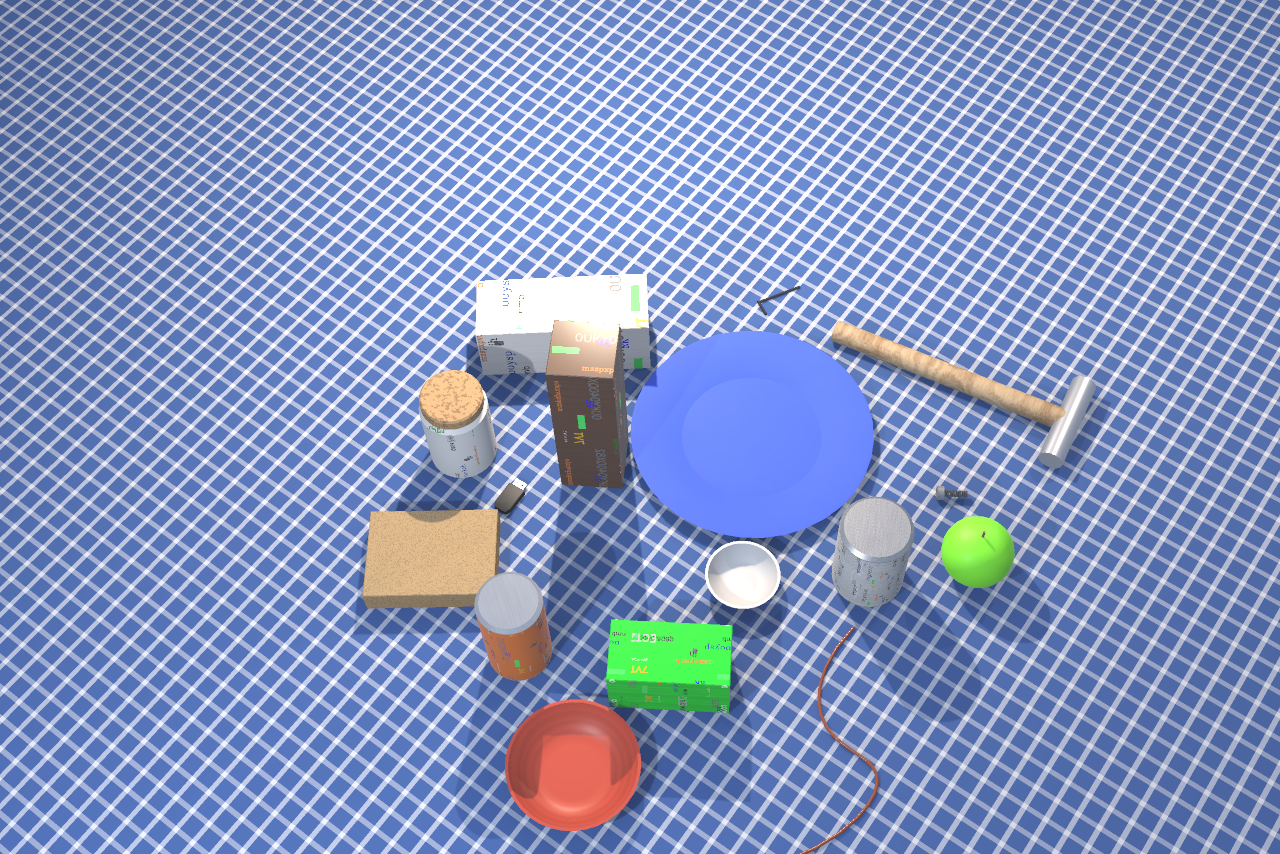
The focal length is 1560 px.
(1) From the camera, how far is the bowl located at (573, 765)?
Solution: 5.0 ft.
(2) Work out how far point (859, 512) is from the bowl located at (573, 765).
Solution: 1.2 ft.
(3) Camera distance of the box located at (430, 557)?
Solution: 5.3 ft.
